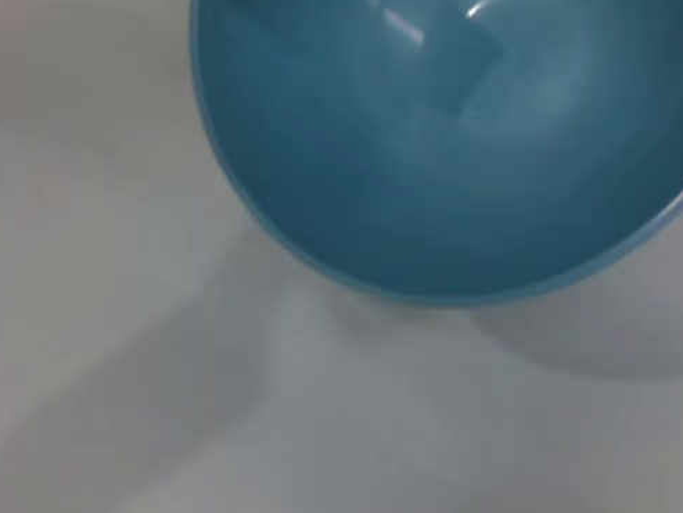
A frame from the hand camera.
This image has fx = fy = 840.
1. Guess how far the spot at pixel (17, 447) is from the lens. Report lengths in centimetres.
Around 33.9 centimetres.
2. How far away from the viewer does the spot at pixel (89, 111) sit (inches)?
Depth: 17.2 inches.
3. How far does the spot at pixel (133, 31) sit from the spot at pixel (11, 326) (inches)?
They're about 7.0 inches apart.
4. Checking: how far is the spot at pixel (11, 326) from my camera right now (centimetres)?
37.2 centimetres or so.
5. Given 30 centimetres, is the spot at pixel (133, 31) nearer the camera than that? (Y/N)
N
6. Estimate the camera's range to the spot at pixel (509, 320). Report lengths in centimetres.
31.5 centimetres.
